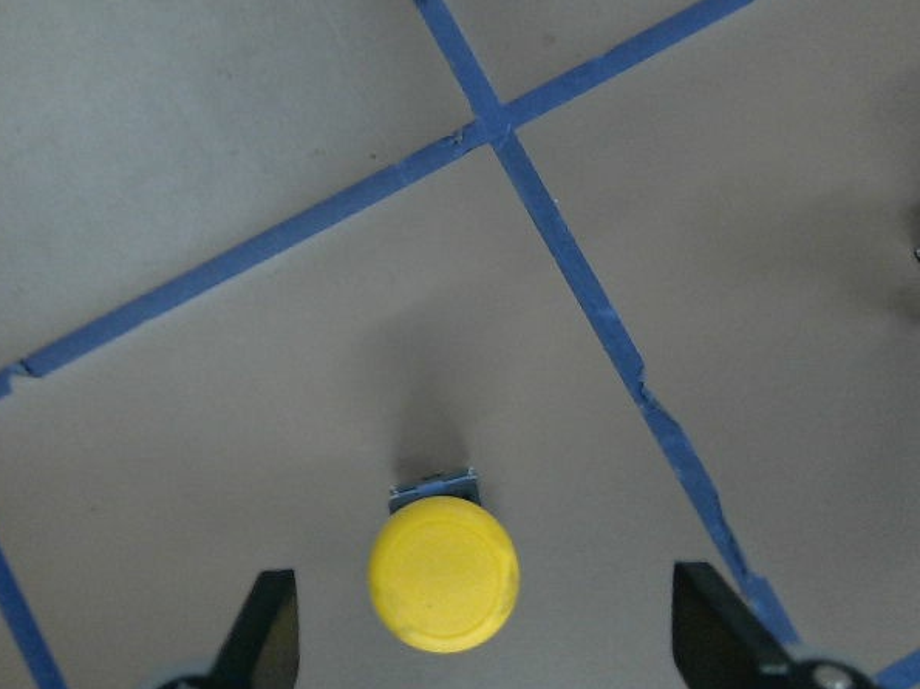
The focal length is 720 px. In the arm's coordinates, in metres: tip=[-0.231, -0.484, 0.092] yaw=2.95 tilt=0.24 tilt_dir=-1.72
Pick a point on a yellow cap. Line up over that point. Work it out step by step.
Yellow cap: pixel (444, 561)
Spot straight below the gripper: (477, 572)
Offset right in the picture ≈ -0.008 m
Offset up in the picture ≈ 0.004 m
Picture right, in the arm's axes = (cos(yaw), sin(yaw)) = (cos(2.95), sin(2.95)) = (-0.982, 0.190)
Picture up, in the arm's axes = (-sin(yaw), cos(yaw)) = (-0.190, -0.982)
Move = offset right × picture right + offset up × picture up = -0.008 × (-0.982, 0.190) + 0.004 × (-0.190, -0.982) = (0.007, -0.005) m
Target = tip + move = (-0.231, -0.484) + (0.007, -0.005) = (-0.224, -0.489) m
Length of the move = √(0.007² + (-0.005)²) = 0.009 m
Already lined up (within 0.02 m)? 0.009 < 0.02, so yes
